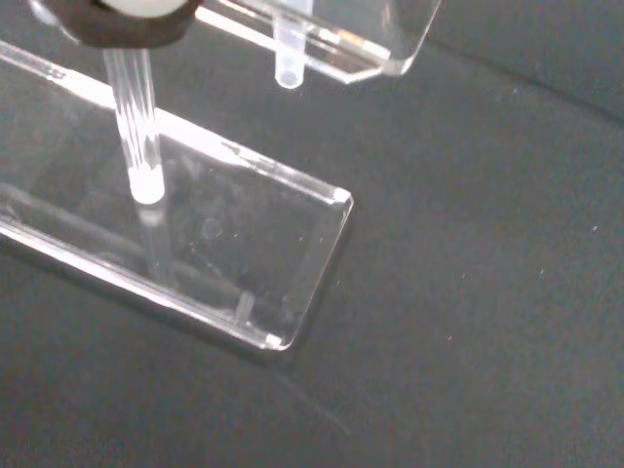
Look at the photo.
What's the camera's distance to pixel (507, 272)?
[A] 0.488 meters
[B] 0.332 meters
[B] 0.332 meters

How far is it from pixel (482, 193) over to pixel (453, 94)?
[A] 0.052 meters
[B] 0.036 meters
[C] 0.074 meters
[C] 0.074 meters

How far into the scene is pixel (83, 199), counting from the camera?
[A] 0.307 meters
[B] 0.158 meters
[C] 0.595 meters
[A] 0.307 meters

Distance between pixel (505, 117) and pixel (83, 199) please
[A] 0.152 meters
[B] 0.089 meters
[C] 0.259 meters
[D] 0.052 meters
[C] 0.259 meters

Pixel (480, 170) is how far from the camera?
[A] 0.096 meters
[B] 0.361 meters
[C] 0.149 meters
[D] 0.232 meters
[B] 0.361 meters

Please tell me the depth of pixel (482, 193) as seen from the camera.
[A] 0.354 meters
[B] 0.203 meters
[A] 0.354 meters

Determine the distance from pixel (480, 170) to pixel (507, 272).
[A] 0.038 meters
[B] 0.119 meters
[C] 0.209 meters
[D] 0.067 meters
[D] 0.067 meters

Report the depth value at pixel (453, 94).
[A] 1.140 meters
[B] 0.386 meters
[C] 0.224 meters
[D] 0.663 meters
[B] 0.386 meters

